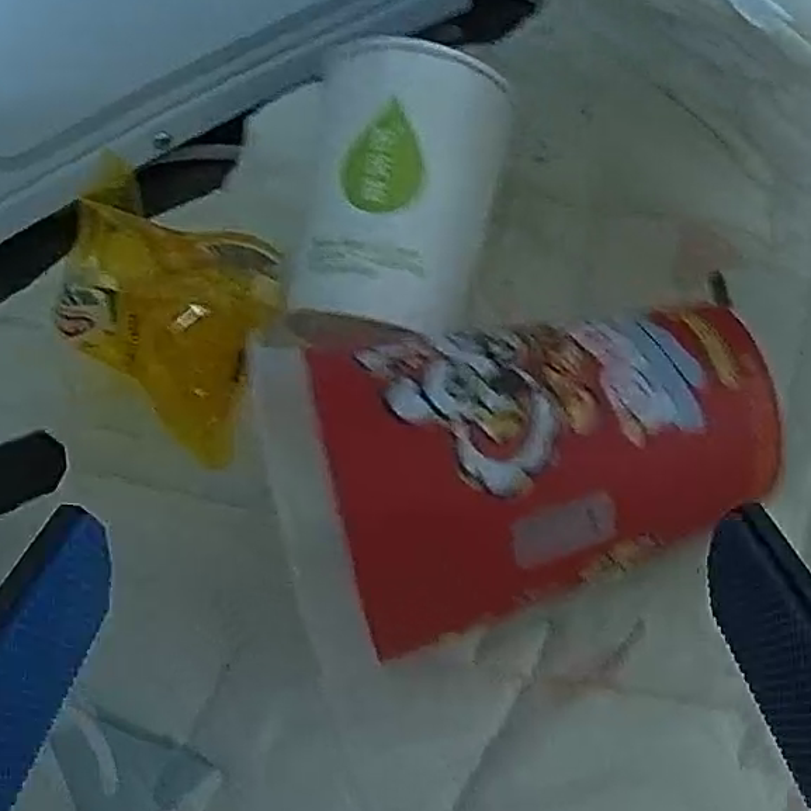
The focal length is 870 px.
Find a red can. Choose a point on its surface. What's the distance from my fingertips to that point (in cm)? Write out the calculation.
Where the fingertips would meet: pixel (410, 523), depth: about 12.9 cm
Red can: pixel (494, 467), depth: about 17.1 cm
Forward = object depth - fingertip depth = 17.1 - 12.9 = 4.2 cm
Right of the fingertips: about 1.7 cm
Down from the fingertips: about 0.0 cm
Total distance = sqrt(forward^2 + right^2 + down^2) = sqrt(4.2^2 + 1.7^2 + 0.0^2) = 4.5 cm
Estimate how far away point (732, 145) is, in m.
0.290
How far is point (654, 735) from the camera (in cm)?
18.6
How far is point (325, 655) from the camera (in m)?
0.157
